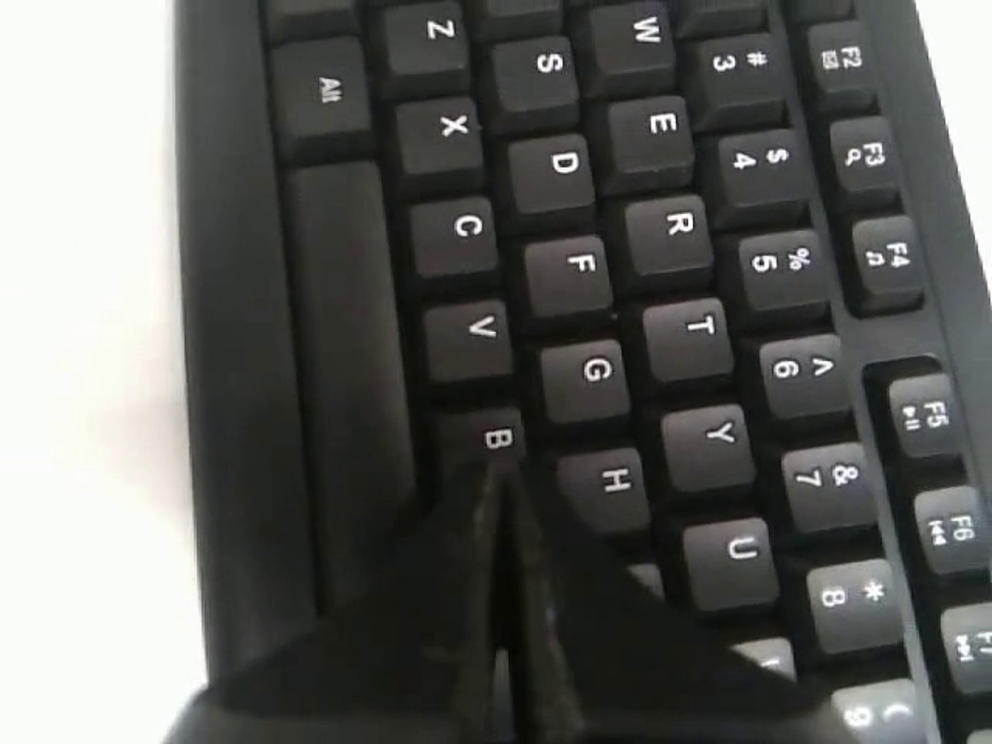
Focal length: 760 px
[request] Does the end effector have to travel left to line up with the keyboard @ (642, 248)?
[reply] No.
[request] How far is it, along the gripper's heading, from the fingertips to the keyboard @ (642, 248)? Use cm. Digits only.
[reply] 3.2
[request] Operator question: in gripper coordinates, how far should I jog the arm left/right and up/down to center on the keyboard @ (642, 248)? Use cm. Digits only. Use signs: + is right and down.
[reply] (2.5, -4.2)
